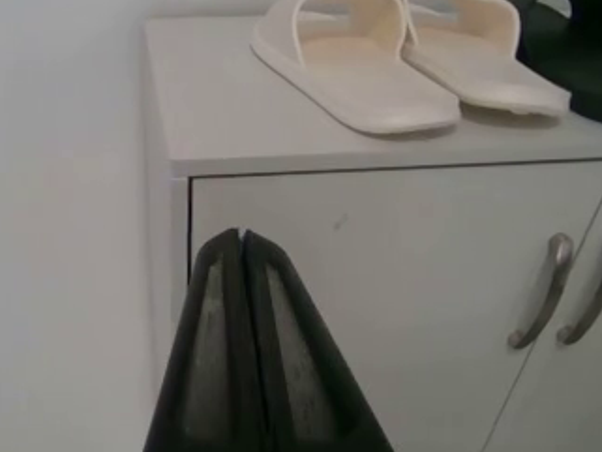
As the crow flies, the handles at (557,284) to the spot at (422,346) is 10 cm.
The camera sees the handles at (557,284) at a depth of 46 cm.
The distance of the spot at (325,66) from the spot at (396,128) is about 9 cm.
